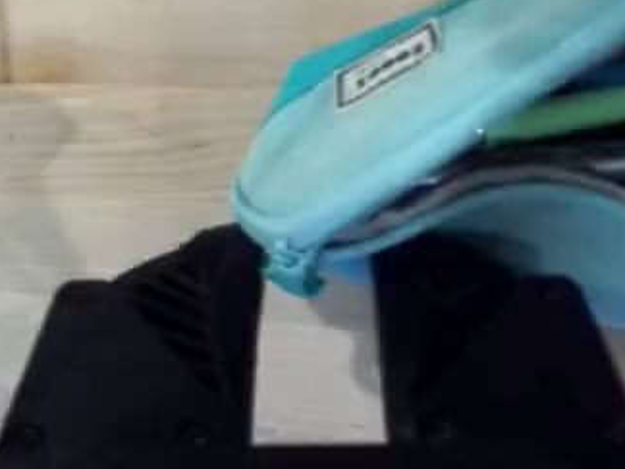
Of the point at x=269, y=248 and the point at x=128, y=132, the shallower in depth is the point at x=269, y=248.
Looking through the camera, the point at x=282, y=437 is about 0.286 m away.
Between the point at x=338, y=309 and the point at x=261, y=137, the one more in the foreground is the point at x=261, y=137.
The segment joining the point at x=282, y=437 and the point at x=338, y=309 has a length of 0.060 m.
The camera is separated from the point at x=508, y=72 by 0.165 m.
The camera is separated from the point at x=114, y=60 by 0.274 m.
